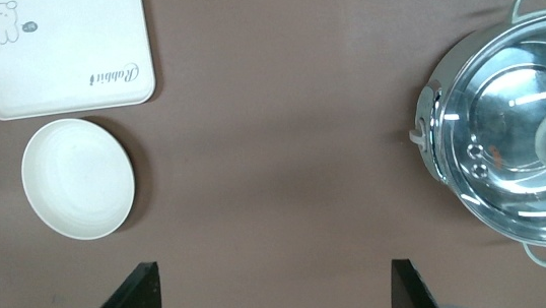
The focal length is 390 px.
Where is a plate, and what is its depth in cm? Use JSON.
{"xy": [79, 178], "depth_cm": 64.2}
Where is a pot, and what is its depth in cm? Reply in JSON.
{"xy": [543, 143], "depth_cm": 37.0}
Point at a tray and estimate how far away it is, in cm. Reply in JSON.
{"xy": [64, 34], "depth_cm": 60.3}
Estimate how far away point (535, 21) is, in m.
0.391
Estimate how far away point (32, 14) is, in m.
0.606
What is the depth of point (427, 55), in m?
0.530
